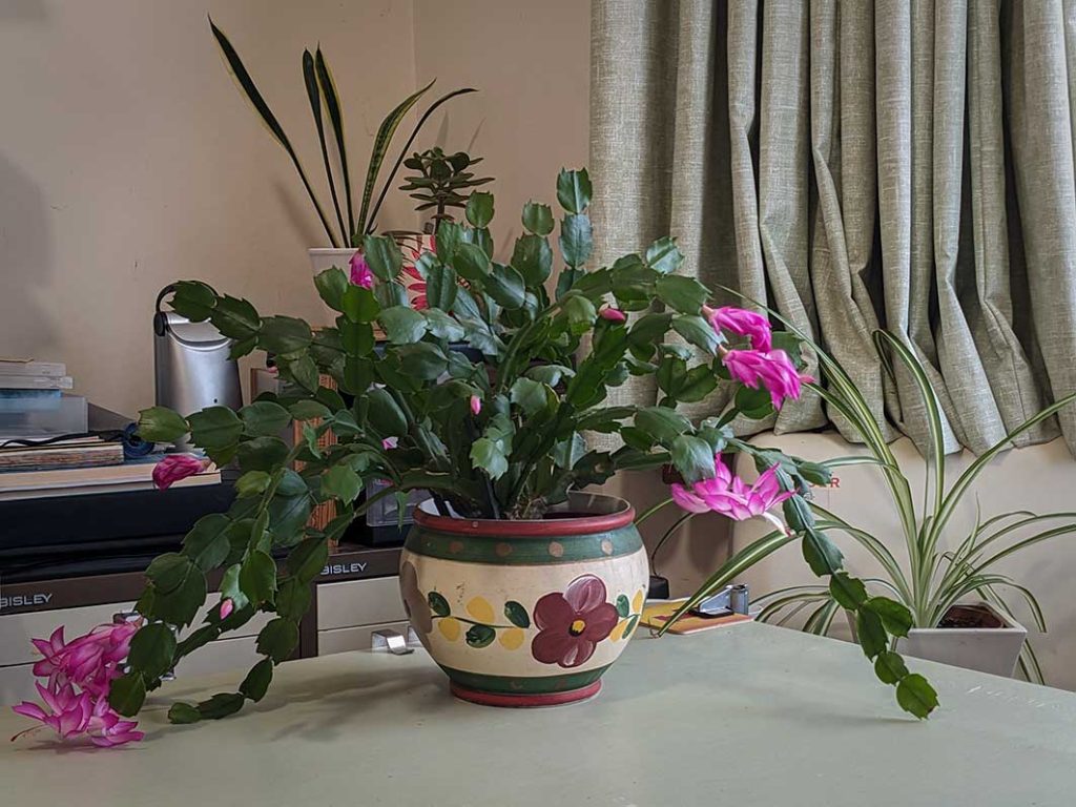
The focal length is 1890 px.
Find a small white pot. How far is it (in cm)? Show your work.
Pixel: (970, 644)
Opposite edges: (897, 644), (1022, 644)
Apparent size = 1022 − 897 = 125 px
True size ≈ 15.2 cm
Distance = focal length × true size ÷ apparent size = 1890 × 15.2 ÷ 125 = 229.8 cm
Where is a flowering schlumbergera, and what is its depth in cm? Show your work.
Pixel: (473, 421)
Opposite edges: (143, 435), (795, 357)
Apparent size = √((795 − 143)² + (435 − 357)²) = 657 px
True size ≈ 58.2 cm
Distance = focal length × true size ÷ apparent size = 1890 × 58.2 ÷ 657 = 167.4 cm
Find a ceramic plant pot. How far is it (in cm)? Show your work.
Pixel: (525, 599)
Opposite edges: (409, 615), (645, 584)
Apparent size = √((645 − 409)² + (615 − 584)²) = 238 px
True size ≈ 21.3 cm
Distance = focal length × true size ÷ apparent size = 1890 × 21.3 ÷ 238 = 169.1 cm
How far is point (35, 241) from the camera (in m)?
3.398
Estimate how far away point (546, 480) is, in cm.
174.0
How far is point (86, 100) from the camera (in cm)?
343.0
